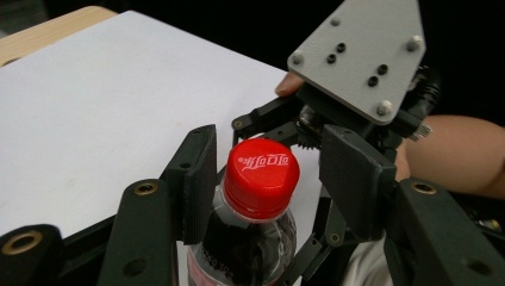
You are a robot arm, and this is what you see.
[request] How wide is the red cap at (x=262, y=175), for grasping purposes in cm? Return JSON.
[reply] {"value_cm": 2.7}
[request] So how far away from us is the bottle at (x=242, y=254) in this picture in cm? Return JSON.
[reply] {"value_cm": 11.4}
